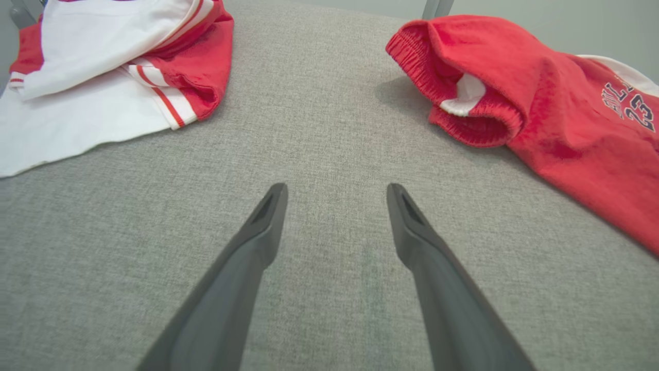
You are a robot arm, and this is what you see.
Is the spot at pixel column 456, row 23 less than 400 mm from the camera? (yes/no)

yes

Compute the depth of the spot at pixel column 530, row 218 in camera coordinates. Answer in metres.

0.15 m

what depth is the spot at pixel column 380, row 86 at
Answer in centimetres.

22 cm

